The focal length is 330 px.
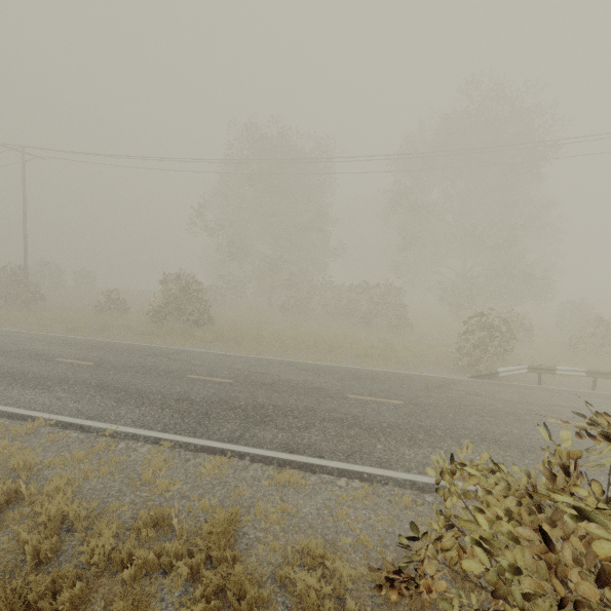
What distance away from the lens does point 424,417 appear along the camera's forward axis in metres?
9.58

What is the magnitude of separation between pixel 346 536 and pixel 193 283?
1820 cm

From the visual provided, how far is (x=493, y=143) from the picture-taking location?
22.2m

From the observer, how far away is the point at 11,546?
5.09 m

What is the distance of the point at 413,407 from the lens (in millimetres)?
10218

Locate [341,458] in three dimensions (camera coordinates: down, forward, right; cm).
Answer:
(351, 755, 82)

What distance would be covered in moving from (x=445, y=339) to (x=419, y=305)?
18005 mm

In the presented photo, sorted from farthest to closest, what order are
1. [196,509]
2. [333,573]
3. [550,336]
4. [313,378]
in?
[550,336] → [313,378] → [196,509] → [333,573]

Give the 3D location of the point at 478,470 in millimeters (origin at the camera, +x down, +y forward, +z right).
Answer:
(1771, 3539, 1847)

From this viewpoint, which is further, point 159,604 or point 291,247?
point 291,247

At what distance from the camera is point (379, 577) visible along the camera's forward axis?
4819 millimetres

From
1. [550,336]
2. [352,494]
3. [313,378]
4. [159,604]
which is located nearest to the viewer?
[159,604]

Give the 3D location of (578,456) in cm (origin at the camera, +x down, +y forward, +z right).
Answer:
(136, 298, 246)

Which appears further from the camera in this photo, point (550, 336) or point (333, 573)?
point (550, 336)

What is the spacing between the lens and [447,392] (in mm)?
11577

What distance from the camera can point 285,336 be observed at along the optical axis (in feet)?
62.6

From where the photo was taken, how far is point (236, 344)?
58.8ft

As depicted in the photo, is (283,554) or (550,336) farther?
(550,336)

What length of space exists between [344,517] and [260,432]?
10.3ft

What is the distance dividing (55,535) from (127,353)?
33.8 ft

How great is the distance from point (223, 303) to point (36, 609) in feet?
92.3

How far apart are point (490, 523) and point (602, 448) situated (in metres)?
7.76
